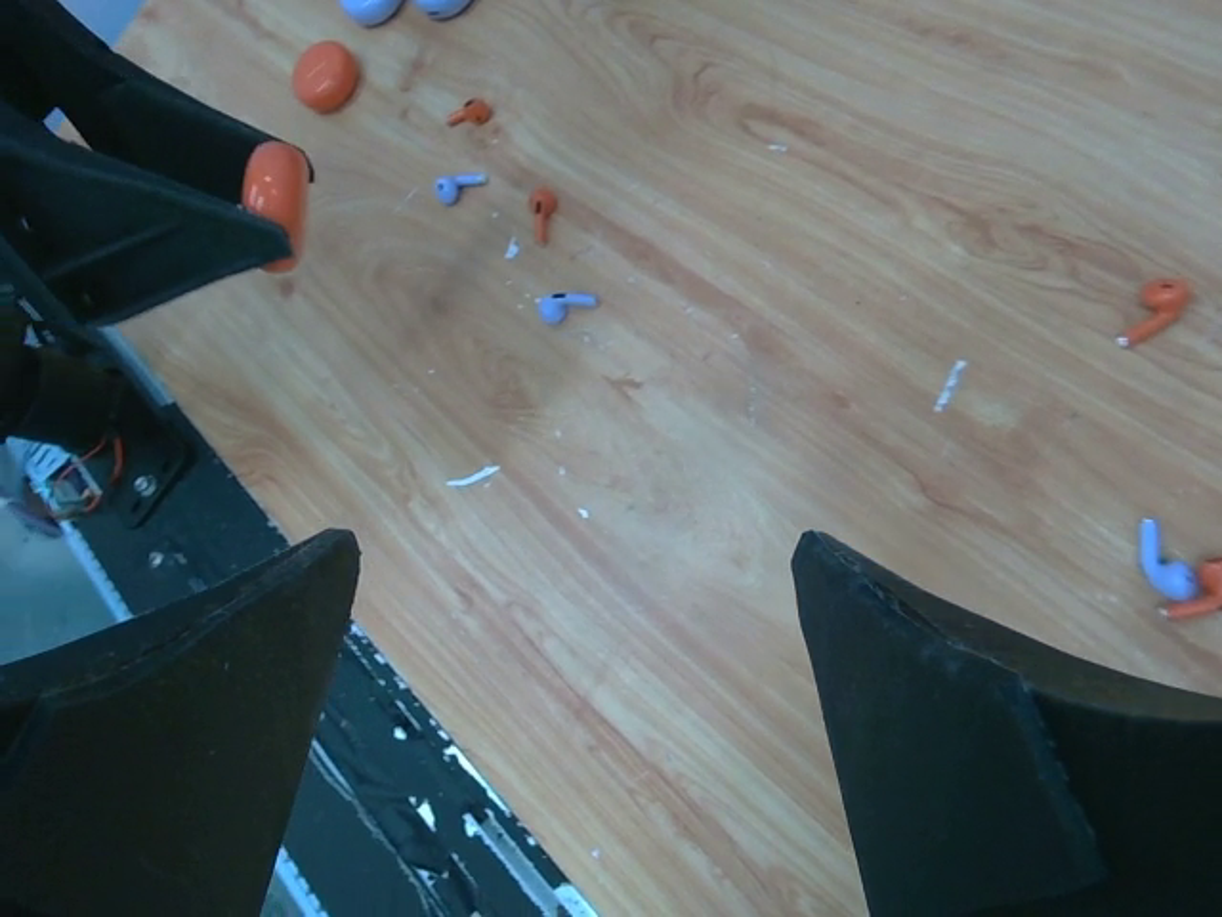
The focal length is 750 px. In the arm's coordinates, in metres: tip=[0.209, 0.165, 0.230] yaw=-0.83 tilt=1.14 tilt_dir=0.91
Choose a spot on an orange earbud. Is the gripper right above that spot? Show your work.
Orange earbud: at (1165, 297)
Where the gripper would land: (755, 599)
Offset right in the picture ≈ 0.179 m
Offset up in the picture ≈ 0.118 m
Picture right, in the arm's axes = (cos(yaw), sin(yaw)) = (cos(-0.83), sin(-0.83)) = (0.675, -0.738)
Picture up, in the arm's axes = (-sin(yaw), cos(yaw)) = (0.738, 0.675)
Move = offset right × picture right + offset up × picture up = 0.179 × (0.675, -0.738) + 0.118 × (0.738, 0.675) = (0.208, -0.052) m
Goal = tip + move = (0.209, 0.165) + (0.208, -0.052) = (0.417, 0.113) m
Length of the move = √(0.208² + (-0.052)²) = 0.214 m
Lined up (within 0.02 m)? 0.214 ≥ 0.02, so no
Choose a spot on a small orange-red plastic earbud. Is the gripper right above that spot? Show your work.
Small orange-red plastic earbud: at (478, 113)
Where the gripper would land: (755, 599)
Offset right in the picture ≈ -0.156 m
Offset up in the picture ≈ 0.301 m
Picture right, in the arm's axes = (cos(yaw), sin(yaw)) = (cos(-0.83), sin(-0.83)) = (0.675, -0.738)
Picture up, in the arm's axes = (-sin(yaw), cos(yaw)) = (0.738, 0.675)
Move = offset right × picture right + offset up × picture up = -0.156 × (0.675, -0.738) + 0.301 × (0.738, 0.675) = (0.117, 0.318) m
Goal = tip + move = (0.209, 0.165) + (0.117, 0.318) = (0.326, 0.483) m
Length of the move = √(0.117² + 0.318²) = 0.339 m
Lined up (within 0.02 m)? 0.339 ≥ 0.02, so no
